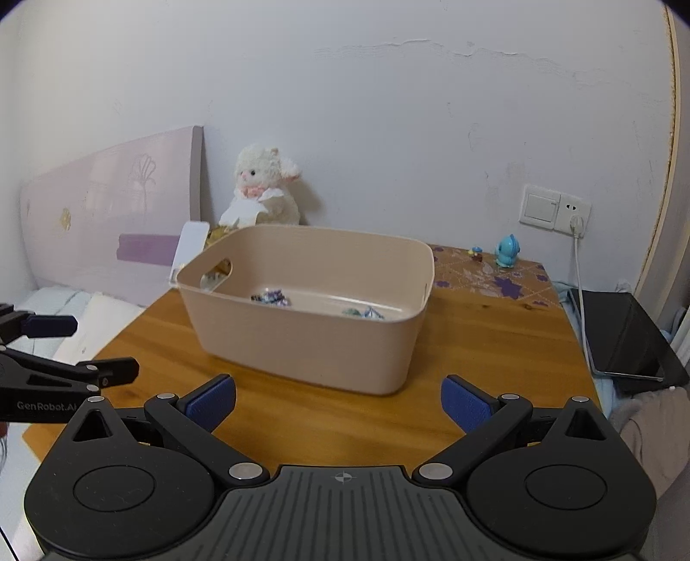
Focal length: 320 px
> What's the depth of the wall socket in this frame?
Around 22.8 inches.
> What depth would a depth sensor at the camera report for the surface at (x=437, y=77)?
Around 20.2 inches.
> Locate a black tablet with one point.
(x=621, y=337)
